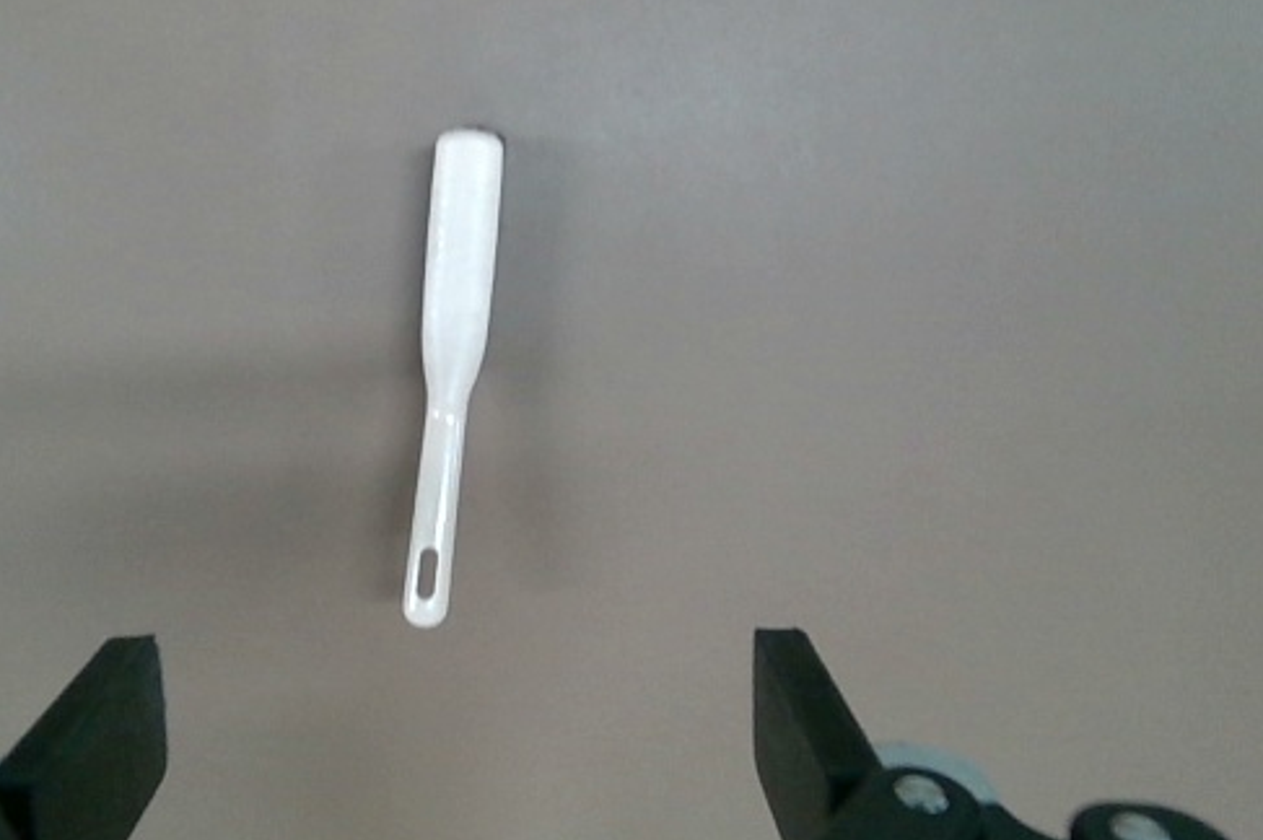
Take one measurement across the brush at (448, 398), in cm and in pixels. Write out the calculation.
Physical size ≈ 27.7 cm
Endpoints: (430, 626), (471, 130)
Size in pixels = √((471 - 430)² + (626 - 130)²) = 498 px
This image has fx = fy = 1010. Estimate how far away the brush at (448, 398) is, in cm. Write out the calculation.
Distance from the camera = focal length × physical size / size in pixels = 1010 × 27.7 / 498 = 56.2 cm
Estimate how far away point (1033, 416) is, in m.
0.631
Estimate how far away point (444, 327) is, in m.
0.565
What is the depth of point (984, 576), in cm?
63.8
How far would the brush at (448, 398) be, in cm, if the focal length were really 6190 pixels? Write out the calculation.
Distance from the camera = focal length × physical size / size in pixels = 6190 × 27.7 / 498 = 344.3 cm
